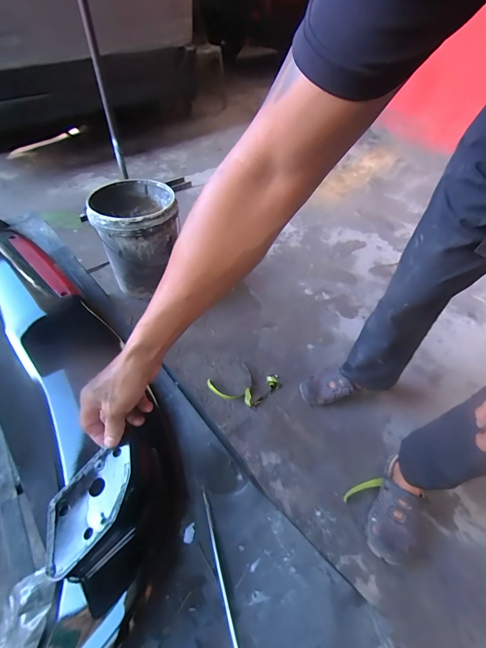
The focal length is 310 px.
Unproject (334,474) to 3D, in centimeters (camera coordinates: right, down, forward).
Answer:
(24.8, 40.8, 83.7)

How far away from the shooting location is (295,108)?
0.752 feet

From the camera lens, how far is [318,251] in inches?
57.99

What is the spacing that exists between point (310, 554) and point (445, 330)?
3.654 feet

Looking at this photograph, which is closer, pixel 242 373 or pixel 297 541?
pixel 297 541

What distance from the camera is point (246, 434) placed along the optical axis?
0.891 m

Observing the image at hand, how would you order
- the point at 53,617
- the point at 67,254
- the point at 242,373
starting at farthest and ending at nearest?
1. the point at 242,373
2. the point at 67,254
3. the point at 53,617

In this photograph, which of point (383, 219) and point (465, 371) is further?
point (383, 219)

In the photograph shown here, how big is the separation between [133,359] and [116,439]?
12.0 centimetres

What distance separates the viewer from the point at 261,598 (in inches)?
14.51

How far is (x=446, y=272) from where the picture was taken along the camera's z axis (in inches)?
21.56

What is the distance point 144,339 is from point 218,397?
65.6 centimetres

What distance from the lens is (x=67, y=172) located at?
180.4 cm

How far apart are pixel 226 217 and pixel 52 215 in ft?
4.833

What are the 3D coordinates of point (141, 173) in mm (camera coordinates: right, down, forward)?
(-620, -924, 1886)

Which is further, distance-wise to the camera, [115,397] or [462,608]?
[462,608]

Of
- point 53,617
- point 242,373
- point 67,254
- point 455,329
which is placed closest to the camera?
point 53,617

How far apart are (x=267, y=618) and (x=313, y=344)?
0.829m

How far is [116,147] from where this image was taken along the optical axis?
4.678 feet

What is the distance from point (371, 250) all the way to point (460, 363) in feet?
2.177

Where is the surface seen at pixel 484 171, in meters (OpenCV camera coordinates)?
(0.357, -0.225, 0.455)

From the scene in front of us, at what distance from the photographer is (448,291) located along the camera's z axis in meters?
0.584

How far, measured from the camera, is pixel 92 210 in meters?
0.997
